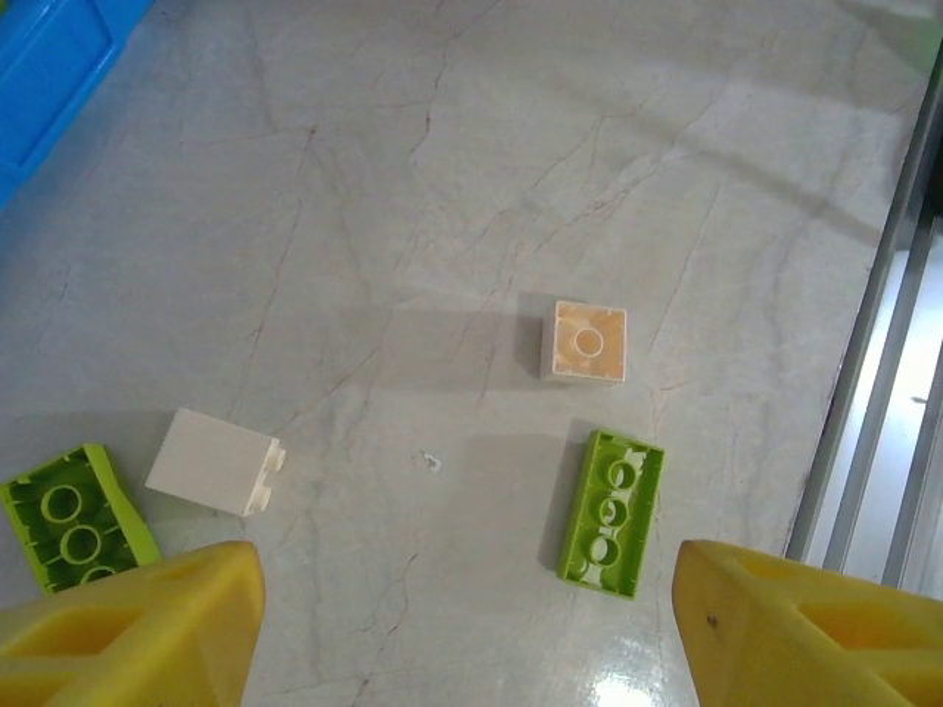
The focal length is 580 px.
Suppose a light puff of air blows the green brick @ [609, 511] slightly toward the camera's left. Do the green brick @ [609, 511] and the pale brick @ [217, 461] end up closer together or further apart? closer together
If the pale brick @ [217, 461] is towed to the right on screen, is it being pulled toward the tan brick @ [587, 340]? yes
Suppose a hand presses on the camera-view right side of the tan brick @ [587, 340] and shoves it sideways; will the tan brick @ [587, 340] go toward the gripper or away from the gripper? toward the gripper
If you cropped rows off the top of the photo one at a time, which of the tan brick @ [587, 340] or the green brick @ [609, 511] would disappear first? the tan brick
